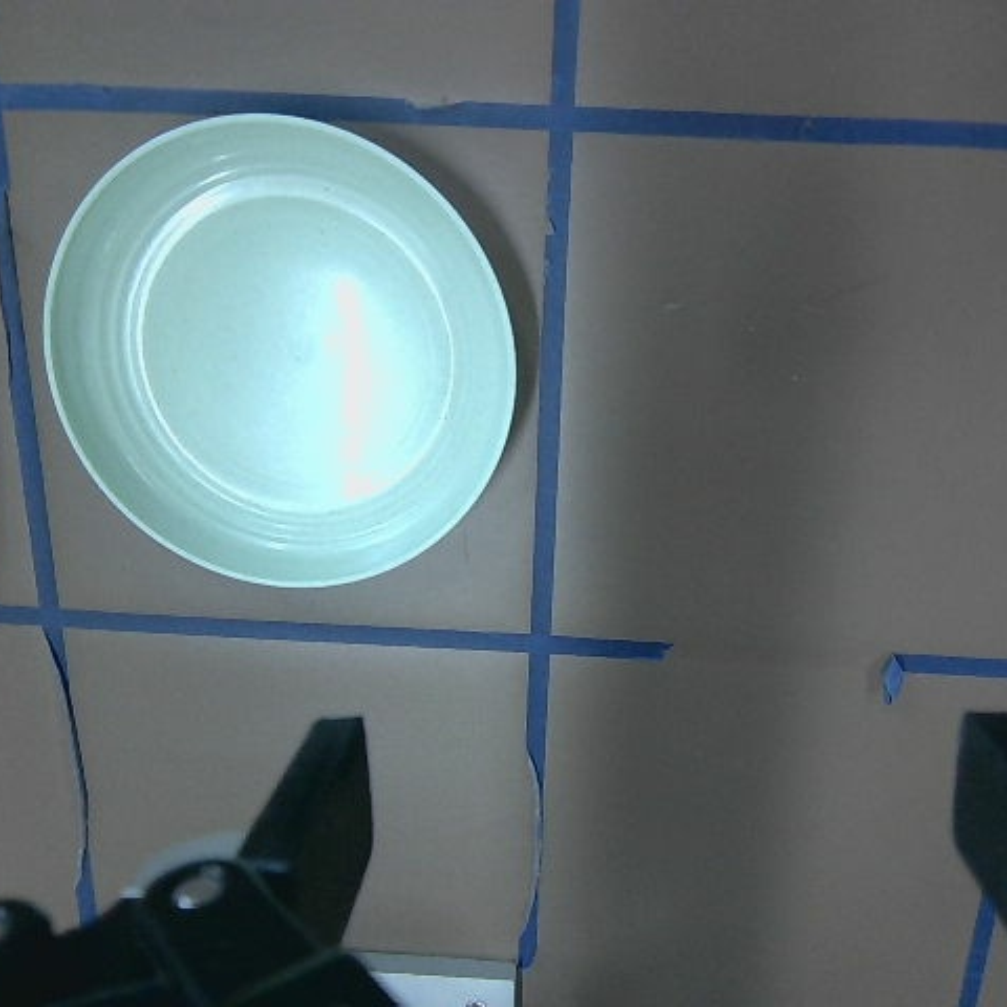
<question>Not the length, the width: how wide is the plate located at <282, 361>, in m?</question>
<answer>Approximately 0.195 m.</answer>
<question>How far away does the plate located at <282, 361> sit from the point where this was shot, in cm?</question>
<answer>I'd say 42.4 cm.</answer>
